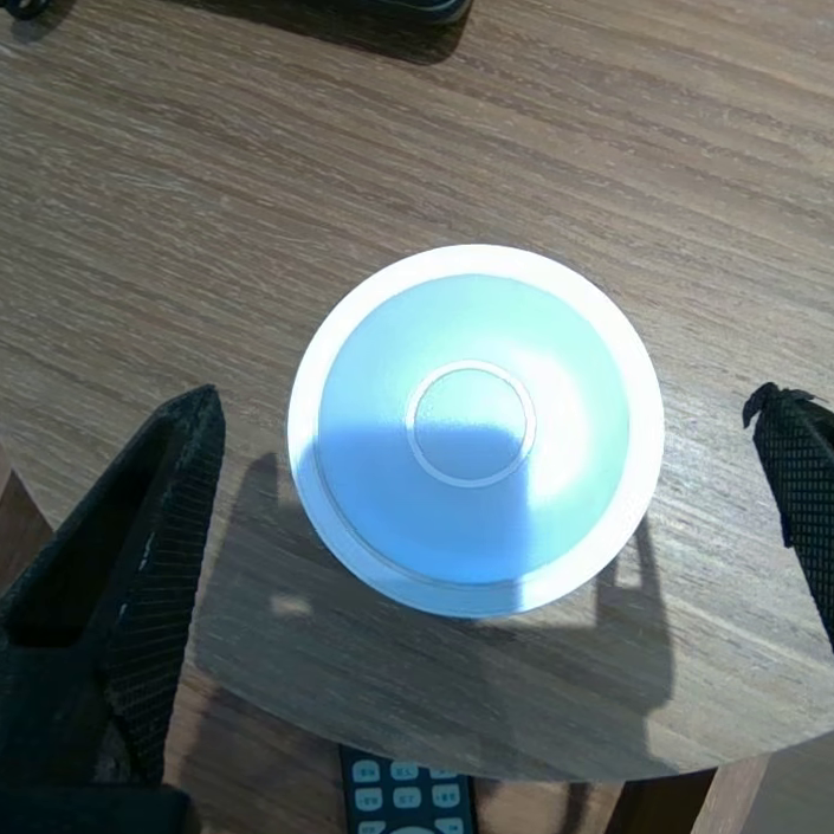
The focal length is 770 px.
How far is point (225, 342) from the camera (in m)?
0.221
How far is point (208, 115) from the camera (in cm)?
23.1
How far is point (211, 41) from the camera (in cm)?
23.5
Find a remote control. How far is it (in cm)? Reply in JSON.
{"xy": [408, 802], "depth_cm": 29.7}
